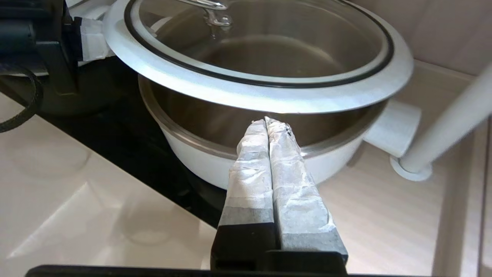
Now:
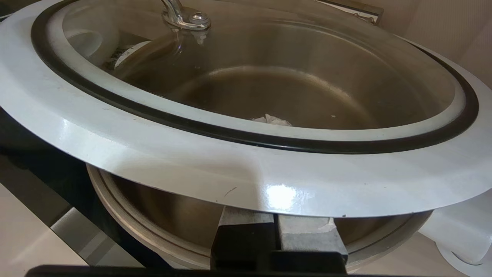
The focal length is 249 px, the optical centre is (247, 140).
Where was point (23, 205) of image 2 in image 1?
[82, 147]
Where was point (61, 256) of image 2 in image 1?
[119, 178]
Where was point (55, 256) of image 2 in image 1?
[114, 178]
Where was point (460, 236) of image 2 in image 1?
[394, 141]
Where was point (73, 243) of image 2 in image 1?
[126, 170]
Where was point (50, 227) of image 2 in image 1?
[106, 160]
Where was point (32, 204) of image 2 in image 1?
[89, 146]
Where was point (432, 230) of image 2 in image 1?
[377, 140]
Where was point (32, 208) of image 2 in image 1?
[90, 148]
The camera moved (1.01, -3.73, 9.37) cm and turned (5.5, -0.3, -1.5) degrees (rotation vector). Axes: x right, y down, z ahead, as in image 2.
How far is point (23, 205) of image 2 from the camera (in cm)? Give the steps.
Same point in image 1: (82, 147)
Lens distortion: small
Corrected for the turn = (82, 147) rotated by (-5.5, 0.3, 1.5) degrees = (82, 167)
Shift in x = 82 − 23 = 59 px
Pixels from centre = 82 − 247 = -165 px
Depth = (focal length × move right − pixels from centre × move ahead) ÷ shift = (249 × 1.01 − (-165) × 9.37) ÷ 59 = (251.49 − (-1546.05)) ÷ 59 = 1797.54 ÷ 59 = 30.5 cm
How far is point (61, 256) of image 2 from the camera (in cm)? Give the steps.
Same point in image 1: (119, 178)
Lens distortion: small
Corrected for the turn = (119, 178) rotated by (-5.5, 0.3, 1.5) degrees = (117, 199)
Shift in y = 199 − 256 = -57 px
Pixels from centre = 199 − 140 = 59 px
Depth = (focal length × move down − pixels from centre × move ahead) ÷ shift = (249 × (-3.73) − 59 × 9.37) ÷ (-57) = (-928.77 − 552.83) ÷ (-57) = -1481.6 ÷ (-57) = 26.0 cm
